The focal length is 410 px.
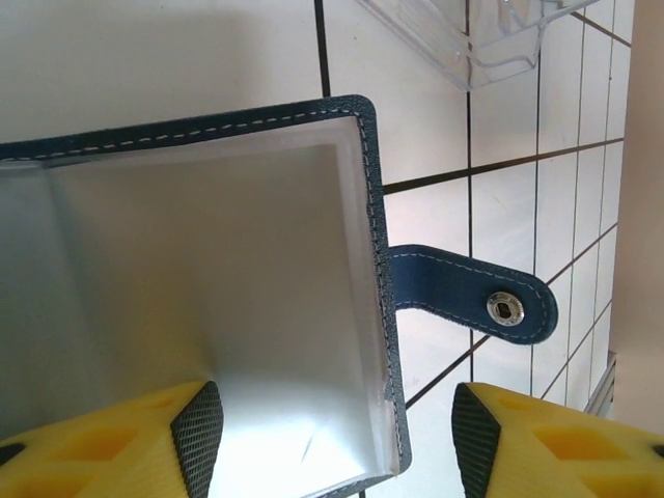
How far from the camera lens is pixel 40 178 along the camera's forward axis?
7.8 cm

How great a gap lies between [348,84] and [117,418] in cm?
11.9

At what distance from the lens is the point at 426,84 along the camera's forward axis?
17.4cm

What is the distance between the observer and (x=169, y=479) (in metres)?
0.068

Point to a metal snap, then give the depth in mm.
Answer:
(505, 308), 104 mm

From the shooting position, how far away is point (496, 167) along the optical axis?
0.232 m

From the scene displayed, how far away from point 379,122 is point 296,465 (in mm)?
119

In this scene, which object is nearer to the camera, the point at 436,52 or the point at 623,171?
the point at 436,52

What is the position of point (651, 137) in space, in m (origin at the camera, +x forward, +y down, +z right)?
(0.498, -0.140, 0.393)

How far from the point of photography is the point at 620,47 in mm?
420

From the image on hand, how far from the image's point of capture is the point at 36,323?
8.2 cm

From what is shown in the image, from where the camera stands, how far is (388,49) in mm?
154

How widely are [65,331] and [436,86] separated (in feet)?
0.542

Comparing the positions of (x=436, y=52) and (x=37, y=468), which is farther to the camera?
(x=436, y=52)

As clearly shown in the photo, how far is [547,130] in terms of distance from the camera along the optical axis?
286 millimetres

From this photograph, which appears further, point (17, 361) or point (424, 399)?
point (424, 399)

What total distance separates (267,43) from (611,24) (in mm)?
420

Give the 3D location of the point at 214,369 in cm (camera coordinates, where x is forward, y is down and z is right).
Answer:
(9.3, 2.7, -2.6)
